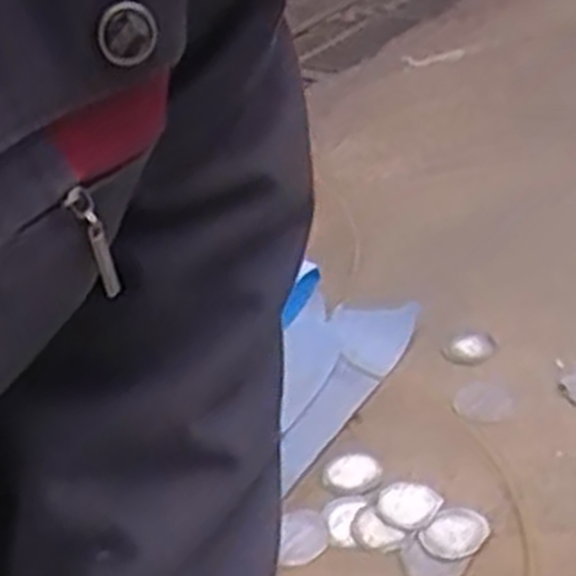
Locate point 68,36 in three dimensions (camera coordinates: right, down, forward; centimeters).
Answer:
(-5.3, -6.0, 24.6)

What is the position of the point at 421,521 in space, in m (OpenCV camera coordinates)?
(0.211, 0.370, 1.583)

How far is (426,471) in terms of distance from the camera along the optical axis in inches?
65.45

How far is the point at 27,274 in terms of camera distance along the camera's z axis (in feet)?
0.833

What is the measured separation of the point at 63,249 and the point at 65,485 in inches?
5.40

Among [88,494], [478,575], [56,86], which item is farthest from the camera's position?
[478,575]

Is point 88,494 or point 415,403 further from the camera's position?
point 415,403

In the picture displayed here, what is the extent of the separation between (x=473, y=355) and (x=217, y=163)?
1.625 metres

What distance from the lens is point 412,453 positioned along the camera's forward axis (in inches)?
67.19

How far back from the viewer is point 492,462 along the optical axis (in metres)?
1.673

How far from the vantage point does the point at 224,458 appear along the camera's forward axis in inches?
15.19

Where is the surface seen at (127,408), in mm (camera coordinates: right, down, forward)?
(-58, 44, 371)

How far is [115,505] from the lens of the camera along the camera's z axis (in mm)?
369

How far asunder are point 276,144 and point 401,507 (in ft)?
4.302

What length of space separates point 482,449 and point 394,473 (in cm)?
15.6

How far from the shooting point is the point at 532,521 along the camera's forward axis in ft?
5.146

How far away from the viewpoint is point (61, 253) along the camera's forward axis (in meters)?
0.262

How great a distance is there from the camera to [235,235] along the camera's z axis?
377 mm

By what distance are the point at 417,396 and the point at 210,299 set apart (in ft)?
4.868

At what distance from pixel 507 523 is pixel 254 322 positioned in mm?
1280

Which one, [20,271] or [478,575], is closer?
[20,271]

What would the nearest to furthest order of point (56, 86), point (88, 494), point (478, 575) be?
point (56, 86) < point (88, 494) < point (478, 575)

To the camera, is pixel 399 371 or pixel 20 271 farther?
pixel 399 371
